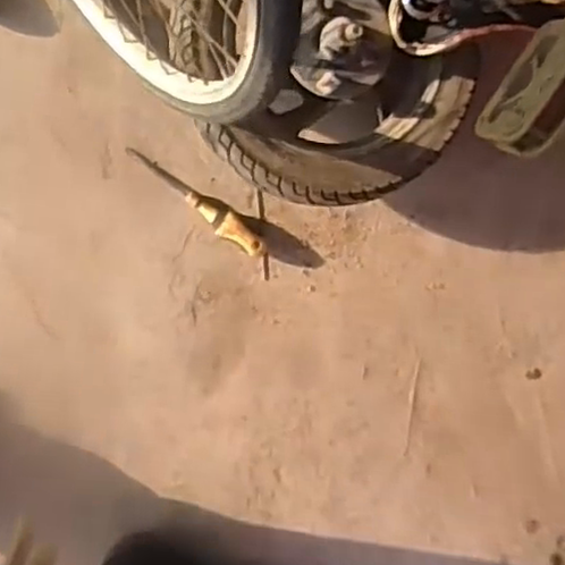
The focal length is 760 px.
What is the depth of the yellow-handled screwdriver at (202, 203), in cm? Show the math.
Edge pixels: (128, 153), (266, 246)
Physical size parallel to the image plane ≈ 21.3 cm
Size in the image = √((266 - 128)² + (246 - 153)²) = 166 px
Distance from the camera = focal length × physical size / size in the image = 760 × 21.3 / 166 = 97.5 cm
